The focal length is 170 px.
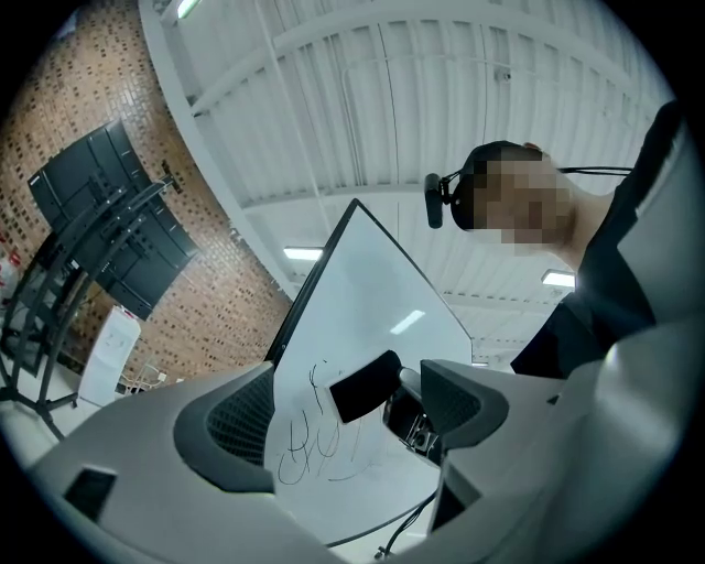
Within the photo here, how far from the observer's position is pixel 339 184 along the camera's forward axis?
1607mm

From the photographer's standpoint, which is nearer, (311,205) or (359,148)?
(359,148)

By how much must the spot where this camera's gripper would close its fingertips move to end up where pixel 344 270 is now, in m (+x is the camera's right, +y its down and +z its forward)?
(-0.023, -0.076, 0.258)

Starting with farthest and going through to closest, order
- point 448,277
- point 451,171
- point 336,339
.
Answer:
point 448,277
point 451,171
point 336,339

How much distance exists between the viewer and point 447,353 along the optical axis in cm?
63.5

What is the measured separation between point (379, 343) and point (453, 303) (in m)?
2.589

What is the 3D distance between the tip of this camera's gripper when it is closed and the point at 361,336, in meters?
0.245

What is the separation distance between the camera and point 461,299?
2409mm

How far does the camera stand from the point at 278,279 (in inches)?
114.58

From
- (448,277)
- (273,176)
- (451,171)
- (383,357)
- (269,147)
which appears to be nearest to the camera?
(383,357)

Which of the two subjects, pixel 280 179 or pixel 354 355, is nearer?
pixel 354 355

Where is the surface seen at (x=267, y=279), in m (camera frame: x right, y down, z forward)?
(-1.420, -0.021, 2.644)

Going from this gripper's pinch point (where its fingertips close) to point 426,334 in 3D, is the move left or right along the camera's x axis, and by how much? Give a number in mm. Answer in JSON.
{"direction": "right", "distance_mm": 261}

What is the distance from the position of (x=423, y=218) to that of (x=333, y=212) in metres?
1.039

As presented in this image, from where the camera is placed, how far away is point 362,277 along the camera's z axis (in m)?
0.404

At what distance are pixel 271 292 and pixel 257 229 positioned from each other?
1.093 meters

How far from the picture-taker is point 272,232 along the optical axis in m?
2.394

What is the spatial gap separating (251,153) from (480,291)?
11.978 feet

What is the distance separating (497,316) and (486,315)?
9.32 inches

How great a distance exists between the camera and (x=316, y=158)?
1421mm

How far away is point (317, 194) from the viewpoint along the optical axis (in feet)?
5.062

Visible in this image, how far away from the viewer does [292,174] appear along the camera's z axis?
64.09 inches

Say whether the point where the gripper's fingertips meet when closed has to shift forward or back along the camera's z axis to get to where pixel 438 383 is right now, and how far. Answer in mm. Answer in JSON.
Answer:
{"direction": "back", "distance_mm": 45}

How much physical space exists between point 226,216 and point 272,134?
1.156 m

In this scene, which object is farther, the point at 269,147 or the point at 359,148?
the point at 269,147

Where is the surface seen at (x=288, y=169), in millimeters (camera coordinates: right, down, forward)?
(-699, -1242, 1583)

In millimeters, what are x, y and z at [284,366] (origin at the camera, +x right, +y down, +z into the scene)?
(-101, 131, 227)
